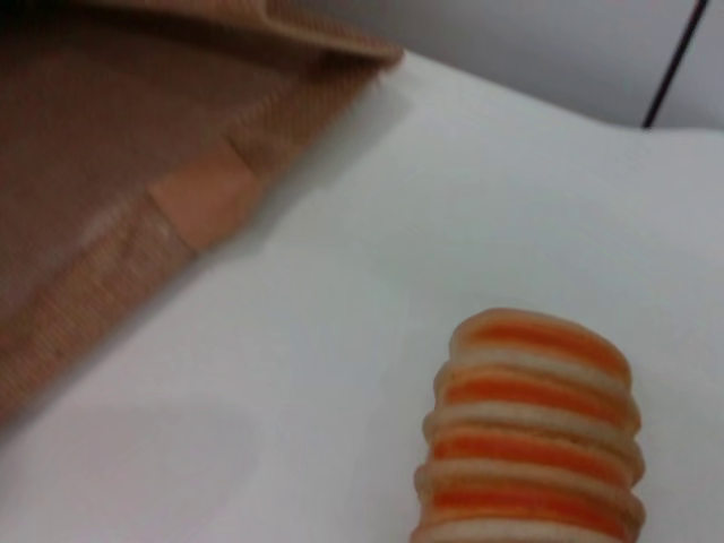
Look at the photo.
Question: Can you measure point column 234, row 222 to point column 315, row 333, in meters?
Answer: 0.057 m

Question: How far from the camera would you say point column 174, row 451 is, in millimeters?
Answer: 228 mm

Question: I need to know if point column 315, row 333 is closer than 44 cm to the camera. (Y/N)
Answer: Y

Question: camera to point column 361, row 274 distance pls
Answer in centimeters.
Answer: 26.6 cm

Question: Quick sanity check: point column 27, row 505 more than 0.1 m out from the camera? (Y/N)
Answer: Y

